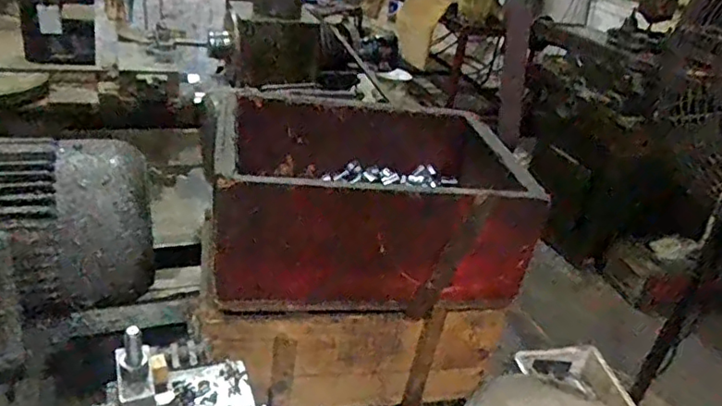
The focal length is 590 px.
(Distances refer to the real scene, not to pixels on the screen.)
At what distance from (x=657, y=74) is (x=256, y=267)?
190.9 centimetres

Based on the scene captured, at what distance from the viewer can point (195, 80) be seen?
4.507ft

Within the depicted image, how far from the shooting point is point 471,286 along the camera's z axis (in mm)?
667

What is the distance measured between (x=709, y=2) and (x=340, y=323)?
987mm

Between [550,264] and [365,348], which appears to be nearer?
[365,348]

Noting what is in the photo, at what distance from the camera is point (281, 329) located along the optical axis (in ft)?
2.096

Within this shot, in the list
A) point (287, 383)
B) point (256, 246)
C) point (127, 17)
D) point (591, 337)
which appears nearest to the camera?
point (256, 246)

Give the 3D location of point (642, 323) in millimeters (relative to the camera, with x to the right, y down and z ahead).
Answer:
(1124, 481, 2344)

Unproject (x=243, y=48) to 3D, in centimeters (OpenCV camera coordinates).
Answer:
(-25.2, -33.1, 125.7)

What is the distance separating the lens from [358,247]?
24.07 inches

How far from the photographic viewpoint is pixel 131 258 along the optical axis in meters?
0.631

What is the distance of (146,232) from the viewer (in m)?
0.663

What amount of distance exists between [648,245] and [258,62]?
1.956 meters

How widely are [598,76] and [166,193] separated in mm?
1798

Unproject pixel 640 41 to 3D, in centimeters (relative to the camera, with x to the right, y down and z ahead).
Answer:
(115.2, -66.8, 241.7)

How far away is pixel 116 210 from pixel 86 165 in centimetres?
6.1

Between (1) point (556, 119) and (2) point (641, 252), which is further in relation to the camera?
(1) point (556, 119)

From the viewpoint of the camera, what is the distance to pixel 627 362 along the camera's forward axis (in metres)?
2.255

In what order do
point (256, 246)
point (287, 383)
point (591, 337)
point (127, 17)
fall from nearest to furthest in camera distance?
point (256, 246)
point (287, 383)
point (591, 337)
point (127, 17)

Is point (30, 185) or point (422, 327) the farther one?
point (422, 327)

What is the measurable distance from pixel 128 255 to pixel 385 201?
0.282 meters

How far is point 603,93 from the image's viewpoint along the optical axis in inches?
90.54

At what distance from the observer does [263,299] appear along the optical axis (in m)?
0.616
